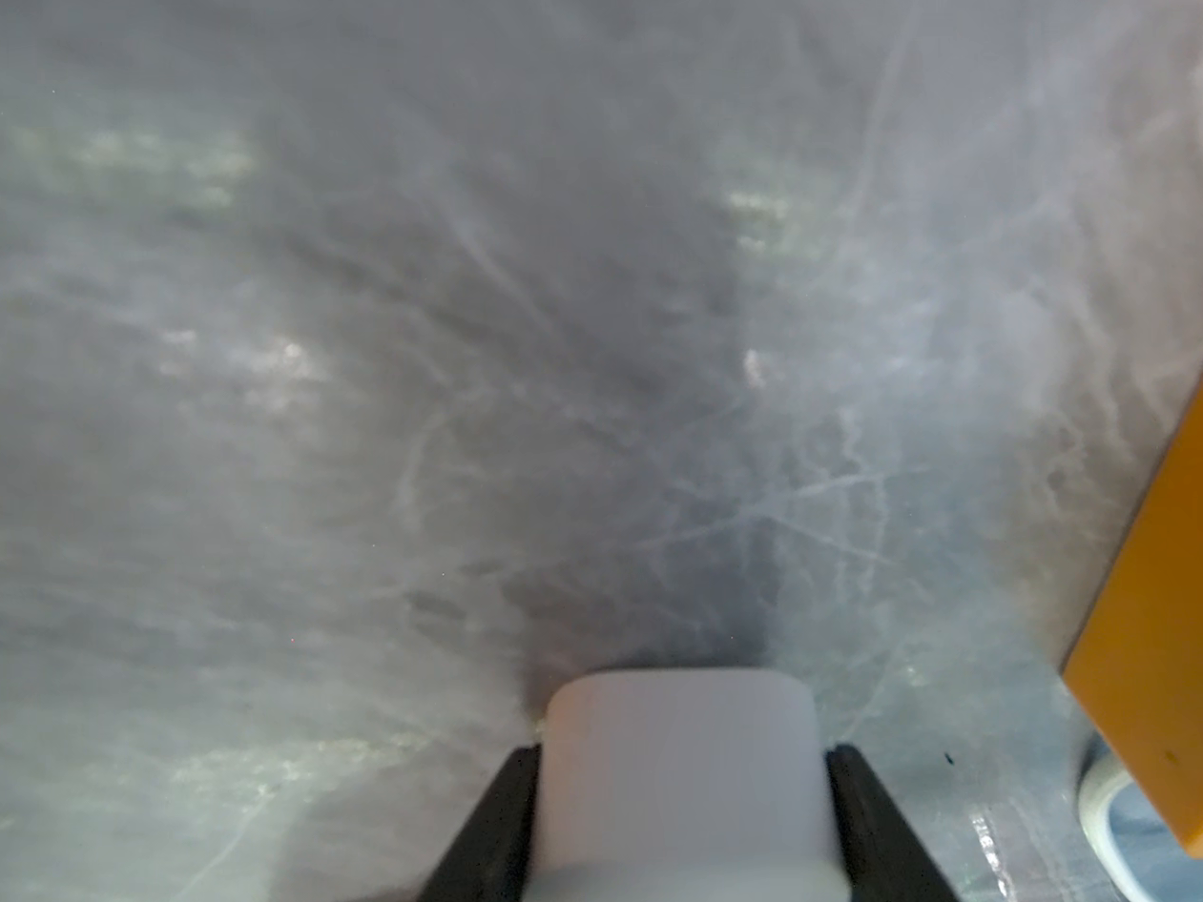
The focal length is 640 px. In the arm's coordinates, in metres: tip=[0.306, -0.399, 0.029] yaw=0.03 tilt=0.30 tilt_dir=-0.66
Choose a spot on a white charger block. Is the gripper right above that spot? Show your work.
White charger block: at (686, 890)
Where the gripper would land: (689, 780)
Error right in the image ≈ -0.005 m
Error up in the image ≈ 0.014 m, ignoring height (the point only appears below the landing spot because of the viewpoint)
Image right, in the arm's axes = (cos(yaw), sin(yaw)) = (cos(0.03), sin(0.03)) = (1.000, 0.030)
Image up, in the arm's axes = (-sin(yaw), cos(yaw)) = (-0.030, 1.000)
Move = error right · image right + error up · image up = -0.005 · (1.000, 0.030) + 0.014 · (-0.030, 1.000) = (-0.005, 0.014) m
Target = tip + move = (0.306, -0.399) + (-0.005, 0.014) = (0.301, -0.385) m
Distance to move = √((-0.005)² + 0.014²) = 0.015 m
Lined up (within 0.02 m)? 0.015 < 0.02, so yes
